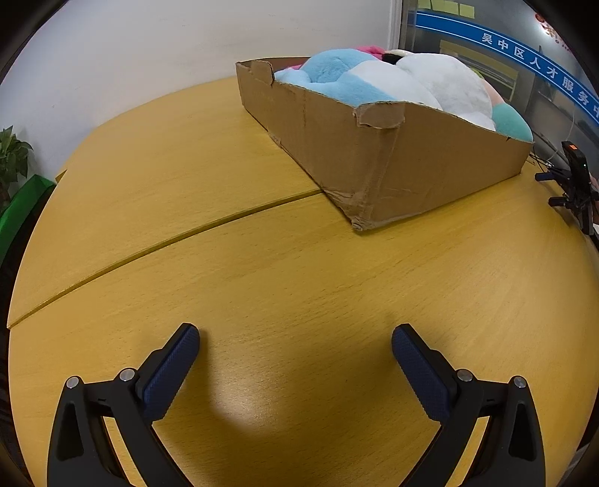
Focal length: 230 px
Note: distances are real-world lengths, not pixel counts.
Q: Work out how far the spot at pixel 292,218 is from the spot at pixel 267,158. Use a full sentence.
A: From the spot at pixel 292,218 to the spot at pixel 267,158 it is 9.1 cm.
Q: depth of the spot at pixel 292,218
Use a full sentence.
A: The distance from the camera to the spot at pixel 292,218 comes out to 16.4 cm.
Q: Find out if the spot at pixel 267,158 is farther than 30 cm from the camera
A: No.
